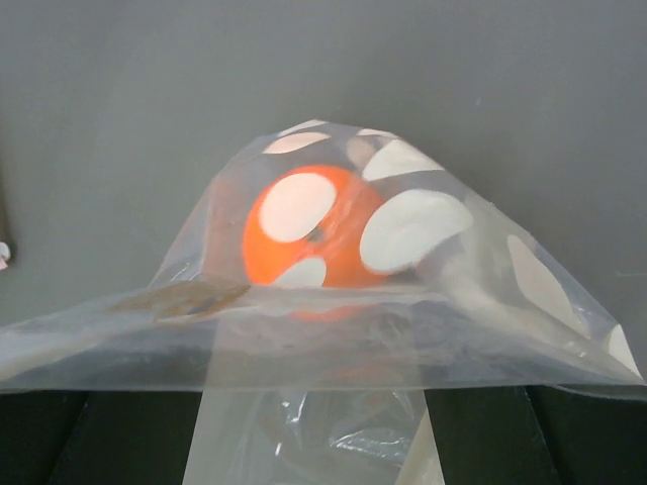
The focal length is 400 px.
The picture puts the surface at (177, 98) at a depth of 28.0 centimetres.
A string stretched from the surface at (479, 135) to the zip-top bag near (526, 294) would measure 8.7 centimetres.
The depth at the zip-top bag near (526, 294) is 19.6 centimetres.
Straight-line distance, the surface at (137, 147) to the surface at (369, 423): 24.6 centimetres.
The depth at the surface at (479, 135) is 21.2 centimetres.
